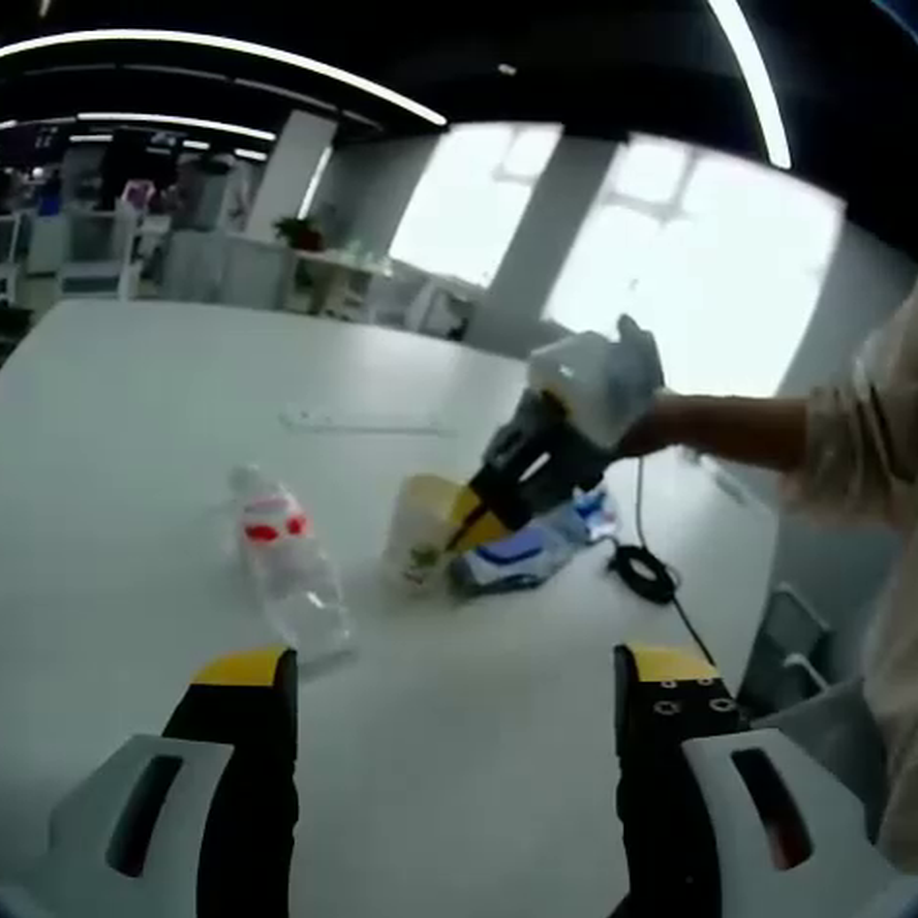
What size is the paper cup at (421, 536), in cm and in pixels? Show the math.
Real size: about 9.7 cm
Edge pixels: (409, 592), (435, 476)
Size in pixels = sqrt((435 - 409)^2 + (592 - 476)^2) = 119 px
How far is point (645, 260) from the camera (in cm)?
224.9
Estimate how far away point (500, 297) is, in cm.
316.9
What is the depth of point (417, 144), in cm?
366.3
